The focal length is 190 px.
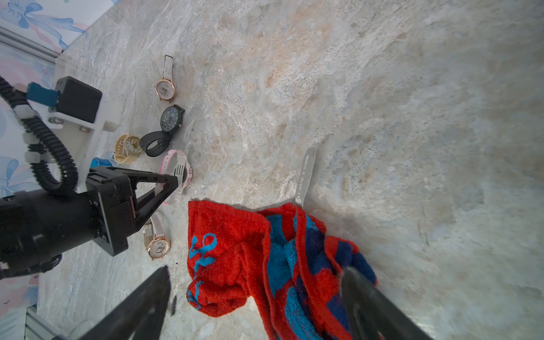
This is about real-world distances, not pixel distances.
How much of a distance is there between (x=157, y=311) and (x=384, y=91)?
224 millimetres

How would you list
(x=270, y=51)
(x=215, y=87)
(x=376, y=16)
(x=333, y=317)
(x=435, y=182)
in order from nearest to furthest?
(x=333, y=317)
(x=435, y=182)
(x=376, y=16)
(x=270, y=51)
(x=215, y=87)

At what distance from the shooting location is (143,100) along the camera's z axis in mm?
355

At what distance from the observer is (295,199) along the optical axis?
0.20m

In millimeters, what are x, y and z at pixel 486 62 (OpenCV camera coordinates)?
(175, -77, 147)

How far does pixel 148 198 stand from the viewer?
0.25 m

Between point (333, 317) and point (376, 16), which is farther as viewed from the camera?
point (376, 16)

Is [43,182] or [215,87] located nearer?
[43,182]

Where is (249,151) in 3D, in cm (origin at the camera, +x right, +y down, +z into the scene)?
(-1.4, -2.2, 24.1)

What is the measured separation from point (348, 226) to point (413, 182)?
0.06m

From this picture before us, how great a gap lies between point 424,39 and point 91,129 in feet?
1.01

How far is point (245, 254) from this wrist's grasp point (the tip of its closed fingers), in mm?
112

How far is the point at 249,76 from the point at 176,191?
0.628ft

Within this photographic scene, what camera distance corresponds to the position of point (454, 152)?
152 mm

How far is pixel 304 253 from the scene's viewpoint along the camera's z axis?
164mm

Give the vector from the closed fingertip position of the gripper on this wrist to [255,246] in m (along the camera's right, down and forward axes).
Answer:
(-0.006, 0.031, 0.123)

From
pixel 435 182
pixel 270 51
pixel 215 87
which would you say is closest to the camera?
pixel 435 182

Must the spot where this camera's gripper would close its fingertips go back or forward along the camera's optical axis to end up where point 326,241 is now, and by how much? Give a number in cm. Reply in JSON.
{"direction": "forward", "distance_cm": 7.0}

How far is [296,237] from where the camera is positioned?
6.69 inches

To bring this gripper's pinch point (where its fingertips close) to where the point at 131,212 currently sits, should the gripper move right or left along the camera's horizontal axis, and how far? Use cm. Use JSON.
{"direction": "left", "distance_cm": 12.5}

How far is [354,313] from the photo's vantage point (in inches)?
3.28

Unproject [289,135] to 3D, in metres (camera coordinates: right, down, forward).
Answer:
(0.034, -0.036, 0.217)

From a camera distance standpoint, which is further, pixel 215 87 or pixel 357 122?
pixel 215 87

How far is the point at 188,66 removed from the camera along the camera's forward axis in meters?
0.31

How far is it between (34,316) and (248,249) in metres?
0.74

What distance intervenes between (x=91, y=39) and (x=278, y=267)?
67.2 centimetres

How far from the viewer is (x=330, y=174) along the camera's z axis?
19.4 centimetres
